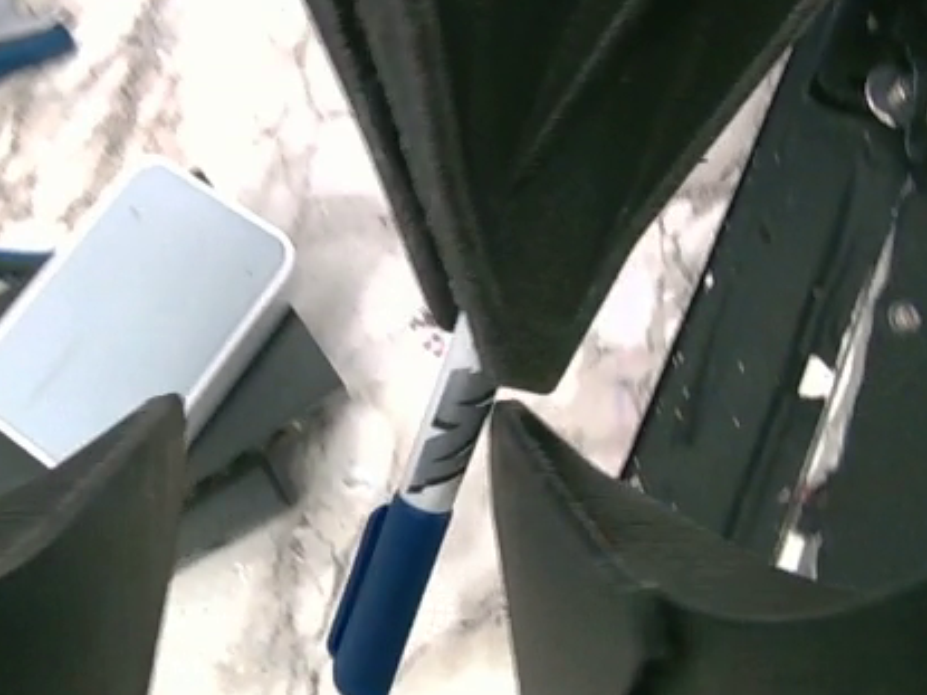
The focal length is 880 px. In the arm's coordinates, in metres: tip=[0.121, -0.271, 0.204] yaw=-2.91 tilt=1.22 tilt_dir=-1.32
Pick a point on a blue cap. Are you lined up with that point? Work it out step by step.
Blue cap: pixel (398, 570)
Going straight down, the gripper lands at: (389, 531)
Error right in the image ≈ 0.010 m
Error up in the image ≈ -0.024 m
Image right, in the arm's axes = (cos(yaw), sin(yaw)) = (cos(-2.91), sin(-2.91)) = (-0.973, -0.230)
Image up, in the arm's axes = (-sin(yaw), cos(yaw)) = (0.230, -0.973)
Move = error right · image right + error up · image up = 0.010 · (-0.973, -0.230) + (-0.024) · (0.230, -0.973) = (-0.015, 0.021) m
Goal = tip + move = (0.121, -0.271) + (-0.015, 0.021) = (0.106, -0.250) m
Length of the move = √((-0.015)² + 0.021²) = 0.026 m
Lined up (within 0.02 m)? 0.026 ≥ 0.02, so no
